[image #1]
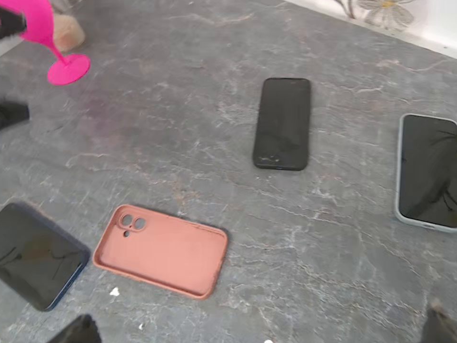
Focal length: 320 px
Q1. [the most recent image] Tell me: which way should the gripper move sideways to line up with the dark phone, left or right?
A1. left

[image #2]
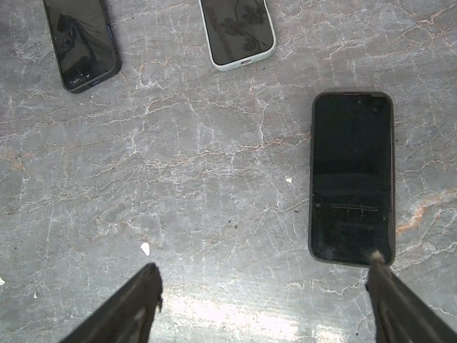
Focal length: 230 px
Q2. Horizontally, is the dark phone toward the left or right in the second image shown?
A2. right

